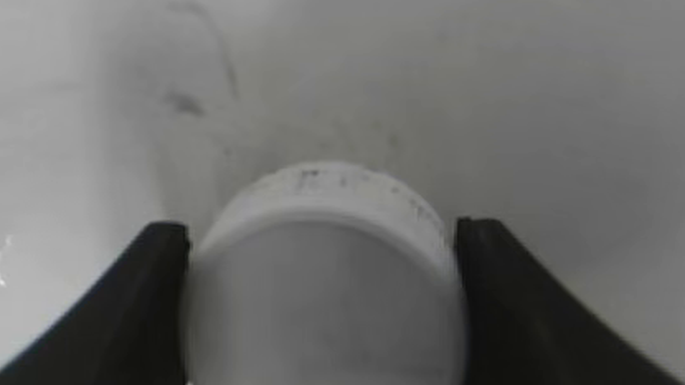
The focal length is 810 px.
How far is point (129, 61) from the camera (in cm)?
12.6
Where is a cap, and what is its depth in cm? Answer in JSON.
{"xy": [325, 316], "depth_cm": 10.6}
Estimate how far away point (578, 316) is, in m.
0.090
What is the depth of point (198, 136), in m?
0.127
